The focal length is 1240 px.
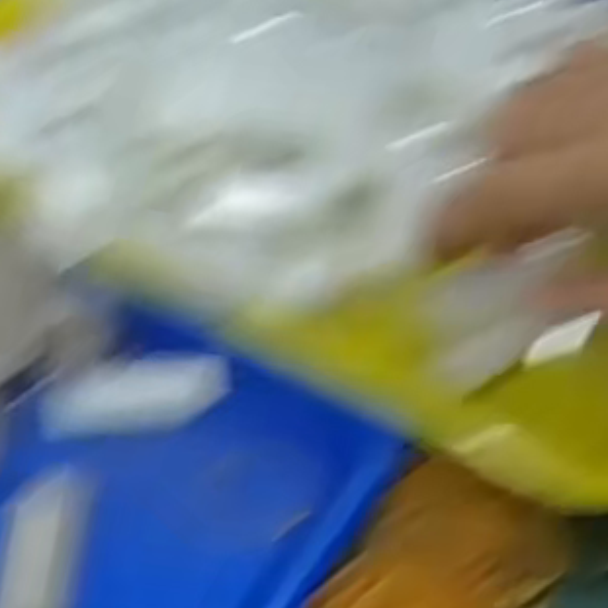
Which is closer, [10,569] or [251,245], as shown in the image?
[10,569]

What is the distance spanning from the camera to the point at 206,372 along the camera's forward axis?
41.9cm

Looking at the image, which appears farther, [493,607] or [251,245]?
[251,245]

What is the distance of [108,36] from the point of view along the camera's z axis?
489 mm

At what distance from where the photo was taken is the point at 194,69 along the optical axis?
1.586ft

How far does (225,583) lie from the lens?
0.375 m

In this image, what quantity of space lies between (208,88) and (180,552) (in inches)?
7.58

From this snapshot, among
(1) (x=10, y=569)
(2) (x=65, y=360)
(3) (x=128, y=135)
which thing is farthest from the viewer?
(3) (x=128, y=135)

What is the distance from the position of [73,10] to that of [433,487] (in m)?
0.247

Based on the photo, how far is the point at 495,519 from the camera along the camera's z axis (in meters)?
0.408

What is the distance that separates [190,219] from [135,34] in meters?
0.089

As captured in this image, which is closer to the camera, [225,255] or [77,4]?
[225,255]

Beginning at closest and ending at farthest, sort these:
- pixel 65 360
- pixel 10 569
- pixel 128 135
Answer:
pixel 10 569 → pixel 65 360 → pixel 128 135

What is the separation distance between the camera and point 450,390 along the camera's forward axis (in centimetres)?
43.2

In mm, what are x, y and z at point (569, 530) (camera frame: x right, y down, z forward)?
(85, 73, 409)

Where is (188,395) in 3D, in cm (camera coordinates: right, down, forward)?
(-3.9, 3.1, 41.6)

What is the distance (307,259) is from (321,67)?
0.090 meters

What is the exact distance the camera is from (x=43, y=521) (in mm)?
384

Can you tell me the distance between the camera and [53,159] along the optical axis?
462 millimetres

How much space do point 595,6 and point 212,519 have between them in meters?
0.274

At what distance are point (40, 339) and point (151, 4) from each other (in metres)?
0.169

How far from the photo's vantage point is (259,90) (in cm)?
49.6

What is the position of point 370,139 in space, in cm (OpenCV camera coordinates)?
(2.6, -6.5, 50.6)
